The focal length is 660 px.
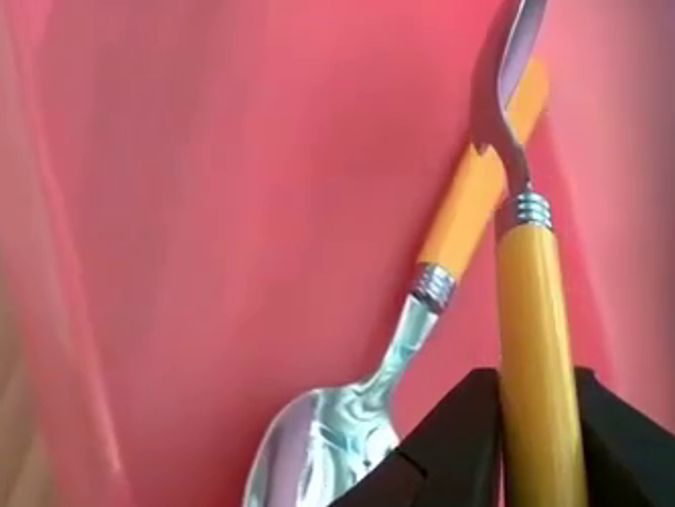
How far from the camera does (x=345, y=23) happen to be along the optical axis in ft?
0.625

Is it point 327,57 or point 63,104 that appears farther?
point 327,57

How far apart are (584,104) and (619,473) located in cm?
18.5

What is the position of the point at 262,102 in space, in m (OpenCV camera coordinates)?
(-0.017, -0.037, 0.168)

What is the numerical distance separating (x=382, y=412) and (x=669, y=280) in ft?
0.376

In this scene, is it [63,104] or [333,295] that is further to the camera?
[333,295]

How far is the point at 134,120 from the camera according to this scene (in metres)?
0.145

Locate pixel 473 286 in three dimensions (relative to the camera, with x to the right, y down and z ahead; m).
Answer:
(0.039, 0.009, 0.183)

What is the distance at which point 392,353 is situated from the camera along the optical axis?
0.525ft

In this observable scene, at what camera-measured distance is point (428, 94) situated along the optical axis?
0.660 feet

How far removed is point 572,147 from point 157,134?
143 millimetres

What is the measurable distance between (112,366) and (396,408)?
0.064 m

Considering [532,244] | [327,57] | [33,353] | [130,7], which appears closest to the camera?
[532,244]

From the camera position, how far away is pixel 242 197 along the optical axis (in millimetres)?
157

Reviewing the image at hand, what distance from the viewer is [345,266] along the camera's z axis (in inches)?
6.58

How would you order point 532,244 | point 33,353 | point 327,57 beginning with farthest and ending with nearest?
1. point 327,57
2. point 33,353
3. point 532,244

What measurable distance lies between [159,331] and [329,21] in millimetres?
99

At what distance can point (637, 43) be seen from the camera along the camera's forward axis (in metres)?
0.211

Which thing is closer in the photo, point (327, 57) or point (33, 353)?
point (33, 353)

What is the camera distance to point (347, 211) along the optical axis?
174mm

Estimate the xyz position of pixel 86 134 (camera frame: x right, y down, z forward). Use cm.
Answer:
(-4.8, -2.3, 13.9)

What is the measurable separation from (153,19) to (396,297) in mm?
84

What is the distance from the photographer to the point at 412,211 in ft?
0.603
